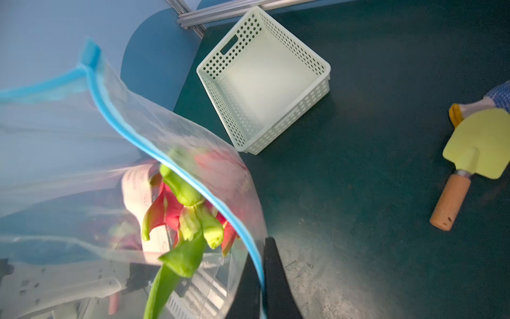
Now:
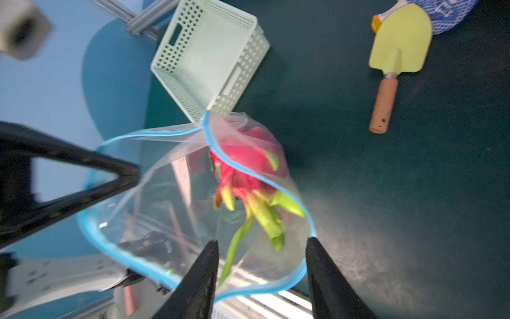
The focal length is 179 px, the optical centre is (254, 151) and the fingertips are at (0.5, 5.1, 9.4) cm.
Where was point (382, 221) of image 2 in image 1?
out of view
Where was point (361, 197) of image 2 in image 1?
[405, 287]
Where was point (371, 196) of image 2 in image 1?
[416, 290]
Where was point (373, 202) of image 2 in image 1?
[417, 297]
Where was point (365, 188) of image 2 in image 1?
[411, 278]
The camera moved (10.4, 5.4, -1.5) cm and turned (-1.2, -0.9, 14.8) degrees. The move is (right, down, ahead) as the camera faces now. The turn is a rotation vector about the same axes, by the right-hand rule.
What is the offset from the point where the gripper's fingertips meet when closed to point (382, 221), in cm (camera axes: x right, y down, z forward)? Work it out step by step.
Same point in image 1: out of view, so can't triangulate
Estimated depth: about 27.3 cm
Right of the camera: about 19.5 cm
Down from the camera: about 10.0 cm
From the fingertips = (right, down, depth) - fingertips = (19.5, 10.0, 27.3) - (0.5, 5.1, 9.4) = (19.0, 4.9, 17.9) cm
Would closing now pinch that exact spot? no
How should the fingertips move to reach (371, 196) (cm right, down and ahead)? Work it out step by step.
Same point in image 1: (416, 290)
Lens distortion: small
Without the rotation = (416, 290) rotated by (1.2, 0.9, -14.8) degrees = (449, 240)
Parallax in x = 449 - 371 = 78 px
Pixels from centre = 449 - 254 = 195 px
Depth = (focal length * move right - pixels from centre * move ahead) / parallax = (179 * 10.4 - 195 * (-1.5)) / 78 = (1861.6 - (-292.5)) / 78 = 2154.1 / 78 = 27.6 cm
Right of the camera: about 18.0 cm
Down from the camera: about 6.5 cm
From the fingertips = (right, down, depth) - fingertips = (18.0, 6.5, 27.6) - (0.5, 5.1, 9.4) = (17.5, 1.4, 18.2) cm
Would closing now pinch that exact spot? no
